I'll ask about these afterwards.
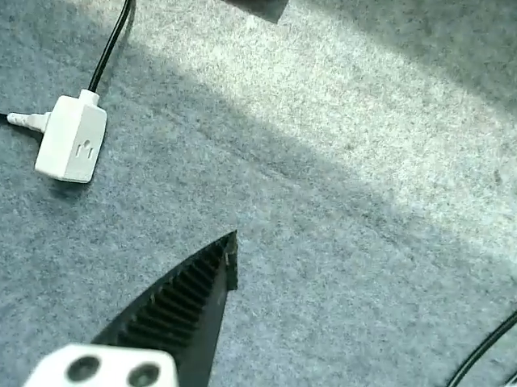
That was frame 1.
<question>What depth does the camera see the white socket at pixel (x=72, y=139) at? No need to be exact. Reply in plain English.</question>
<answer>From where the picture was taken, the white socket at pixel (x=72, y=139) is about 21 centimetres away.</answer>
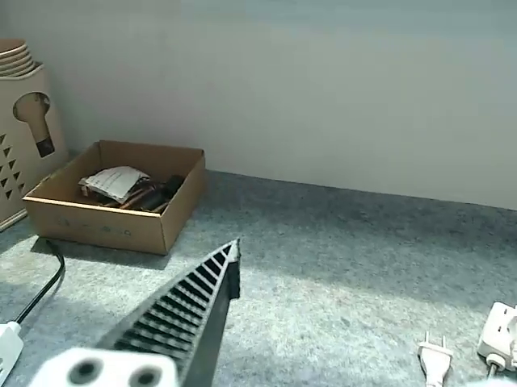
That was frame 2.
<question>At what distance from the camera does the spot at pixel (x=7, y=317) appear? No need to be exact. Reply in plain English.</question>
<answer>Along the camera's viewing axis, the spot at pixel (x=7, y=317) is 30 centimetres out.</answer>
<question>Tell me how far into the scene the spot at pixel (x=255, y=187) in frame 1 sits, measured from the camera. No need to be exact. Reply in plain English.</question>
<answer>Seen from the camera, the spot at pixel (x=255, y=187) in frame 1 lies at a depth of 24 centimetres.</answer>
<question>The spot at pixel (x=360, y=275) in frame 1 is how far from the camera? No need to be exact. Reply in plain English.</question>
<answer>From the lens, the spot at pixel (x=360, y=275) in frame 1 is about 24 centimetres away.</answer>
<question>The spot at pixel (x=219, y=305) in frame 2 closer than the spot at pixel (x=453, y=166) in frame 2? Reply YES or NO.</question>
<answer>YES</answer>
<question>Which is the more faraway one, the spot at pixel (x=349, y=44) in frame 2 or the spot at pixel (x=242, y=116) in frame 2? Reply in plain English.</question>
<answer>Between the spot at pixel (x=349, y=44) in frame 2 and the spot at pixel (x=242, y=116) in frame 2, the object deeper in the scene is the spot at pixel (x=242, y=116) in frame 2.</answer>
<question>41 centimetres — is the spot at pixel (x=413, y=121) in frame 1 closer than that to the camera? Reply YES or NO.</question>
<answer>YES</answer>
